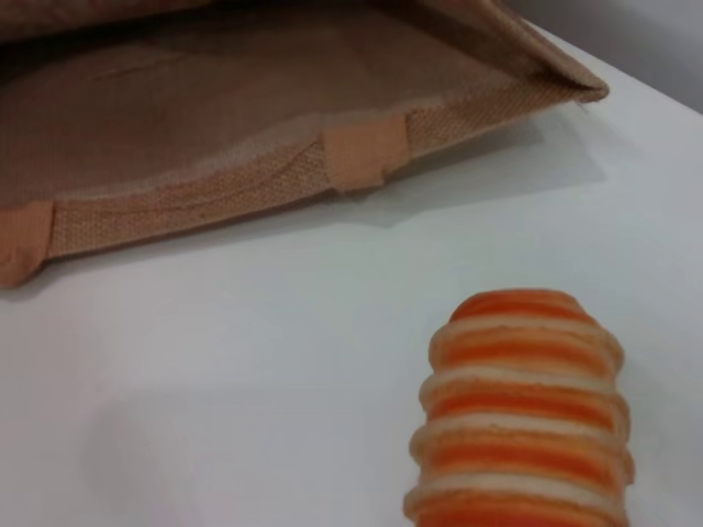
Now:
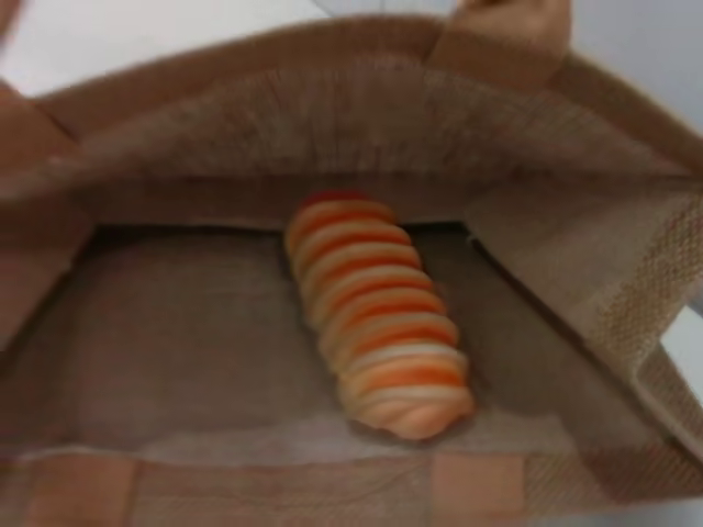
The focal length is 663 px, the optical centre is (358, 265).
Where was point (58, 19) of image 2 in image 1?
out of view
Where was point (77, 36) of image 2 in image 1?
out of view
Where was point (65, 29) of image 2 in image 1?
out of view
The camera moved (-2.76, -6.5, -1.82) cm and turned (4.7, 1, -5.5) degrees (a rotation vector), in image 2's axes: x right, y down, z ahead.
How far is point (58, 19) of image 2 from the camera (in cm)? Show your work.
Match in image 1: out of view, so can't triangulate
Depth ≈ 58.7 cm
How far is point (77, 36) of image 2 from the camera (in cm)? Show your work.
Match in image 1: out of view, so can't triangulate
Depth ≈ 56.6 cm
